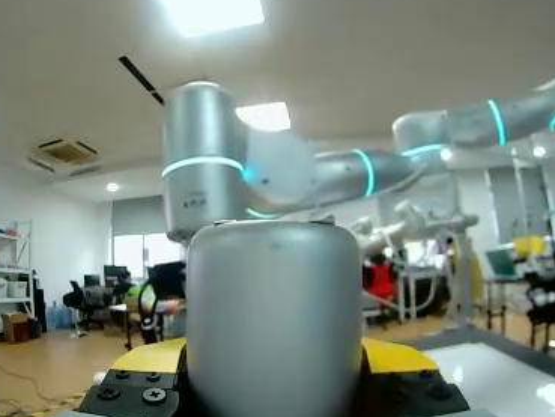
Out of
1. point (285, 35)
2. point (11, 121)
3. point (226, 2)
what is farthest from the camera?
point (11, 121)

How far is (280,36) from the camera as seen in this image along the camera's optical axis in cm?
220.7

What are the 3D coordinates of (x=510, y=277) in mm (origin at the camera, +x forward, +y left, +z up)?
(1798, -1664, -500)

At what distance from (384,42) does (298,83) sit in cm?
91.7

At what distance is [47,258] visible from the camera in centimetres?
413.0

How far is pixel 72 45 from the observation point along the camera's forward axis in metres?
1.86

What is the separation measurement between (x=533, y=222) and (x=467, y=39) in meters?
3.38

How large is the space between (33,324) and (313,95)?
461.7cm

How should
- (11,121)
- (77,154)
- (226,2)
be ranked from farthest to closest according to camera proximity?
(77,154) → (11,121) → (226,2)

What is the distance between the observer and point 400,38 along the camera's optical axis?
2205 millimetres

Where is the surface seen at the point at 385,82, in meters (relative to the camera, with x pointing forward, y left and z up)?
(2.838, -1.064, 1.243)

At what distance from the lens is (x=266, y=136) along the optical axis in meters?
0.42

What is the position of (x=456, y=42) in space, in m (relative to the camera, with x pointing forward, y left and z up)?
(2.171, -1.547, 1.430)

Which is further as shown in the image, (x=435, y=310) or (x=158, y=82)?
(x=435, y=310)

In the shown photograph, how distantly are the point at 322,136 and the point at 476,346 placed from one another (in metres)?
3.67

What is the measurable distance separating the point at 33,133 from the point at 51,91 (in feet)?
3.45

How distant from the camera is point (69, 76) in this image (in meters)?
2.19

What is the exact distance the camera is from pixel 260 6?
1.78 metres

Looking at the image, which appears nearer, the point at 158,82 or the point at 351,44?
the point at 351,44

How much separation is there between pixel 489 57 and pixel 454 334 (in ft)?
9.29

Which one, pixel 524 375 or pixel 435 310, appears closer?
pixel 524 375

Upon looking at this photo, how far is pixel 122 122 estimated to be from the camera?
3.17 meters

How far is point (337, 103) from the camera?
3.23 metres
